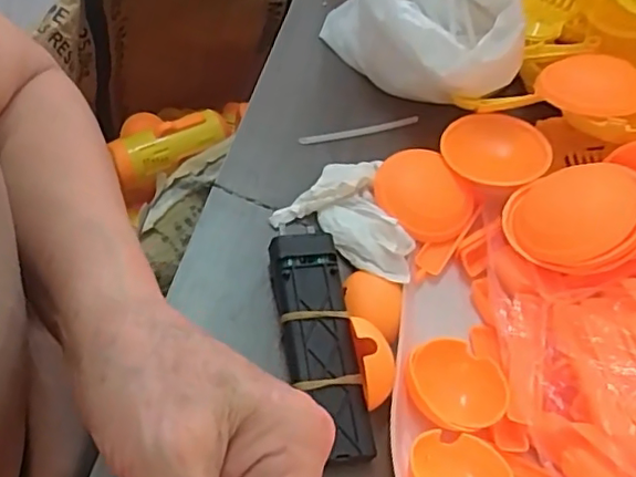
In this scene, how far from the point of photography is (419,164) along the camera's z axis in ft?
1.169

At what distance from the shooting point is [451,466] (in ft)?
0.943

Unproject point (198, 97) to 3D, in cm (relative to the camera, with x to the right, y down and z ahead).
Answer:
(-16.8, -19.4, 84.3)

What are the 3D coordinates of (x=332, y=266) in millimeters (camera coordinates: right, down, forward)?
(5, 14, 317)

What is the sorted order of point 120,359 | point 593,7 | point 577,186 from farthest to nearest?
1. point 593,7
2. point 577,186
3. point 120,359

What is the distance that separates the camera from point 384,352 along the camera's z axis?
0.293 m

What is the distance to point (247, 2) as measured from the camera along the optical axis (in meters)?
0.724

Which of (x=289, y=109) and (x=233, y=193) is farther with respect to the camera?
(x=289, y=109)

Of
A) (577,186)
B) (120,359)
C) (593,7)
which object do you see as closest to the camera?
(120,359)

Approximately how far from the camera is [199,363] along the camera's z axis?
0.176 meters

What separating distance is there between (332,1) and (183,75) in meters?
0.411

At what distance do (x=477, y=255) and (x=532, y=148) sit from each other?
0.066 m

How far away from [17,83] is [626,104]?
1.001 ft

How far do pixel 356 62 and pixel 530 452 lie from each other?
0.245m

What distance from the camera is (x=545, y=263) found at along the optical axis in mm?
318

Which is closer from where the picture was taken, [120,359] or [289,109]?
[120,359]

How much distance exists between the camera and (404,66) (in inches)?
14.61

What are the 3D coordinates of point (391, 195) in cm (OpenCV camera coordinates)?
(3.7, -2.4, 35.0)

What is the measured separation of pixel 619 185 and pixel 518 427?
12.1 cm

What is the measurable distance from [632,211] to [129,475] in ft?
0.806

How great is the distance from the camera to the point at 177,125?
687mm

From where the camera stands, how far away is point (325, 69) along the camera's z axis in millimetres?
422
